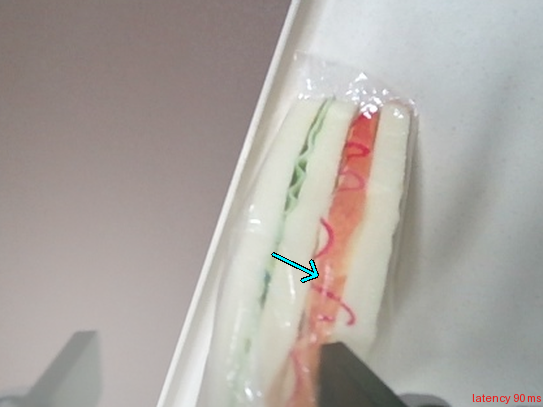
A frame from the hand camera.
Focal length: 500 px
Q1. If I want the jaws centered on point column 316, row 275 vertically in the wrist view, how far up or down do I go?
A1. Should be 2.2 centimetres up.

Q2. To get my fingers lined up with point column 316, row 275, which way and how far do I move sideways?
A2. About 3.0 centimetres to the right, I think.

